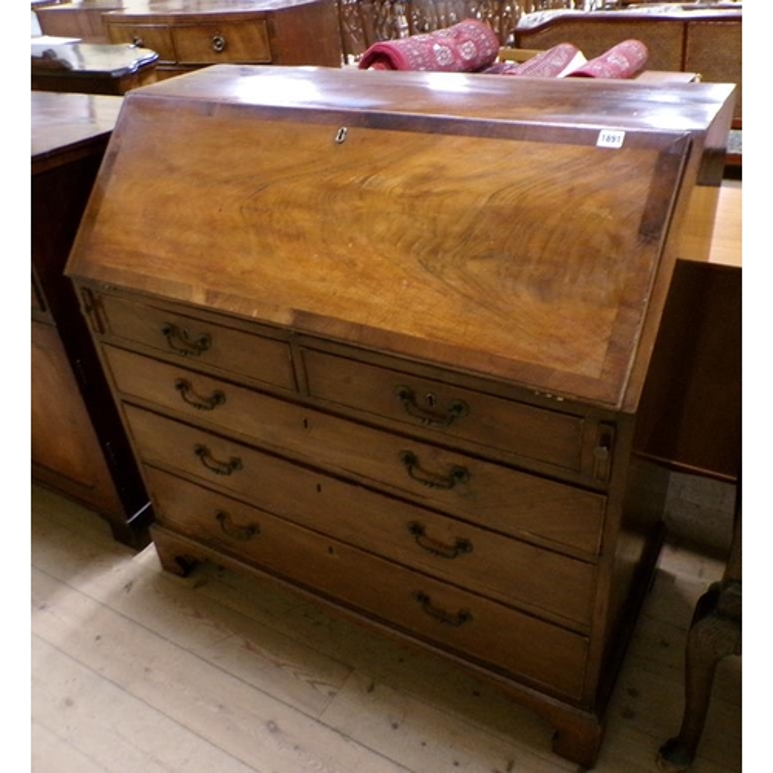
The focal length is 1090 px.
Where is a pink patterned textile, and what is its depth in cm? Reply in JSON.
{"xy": [438, 50], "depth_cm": 295.7}
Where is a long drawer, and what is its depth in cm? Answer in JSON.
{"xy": [368, 453], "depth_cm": 183.4}
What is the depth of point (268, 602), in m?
2.34
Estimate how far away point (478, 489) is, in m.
1.74
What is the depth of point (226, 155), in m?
1.89
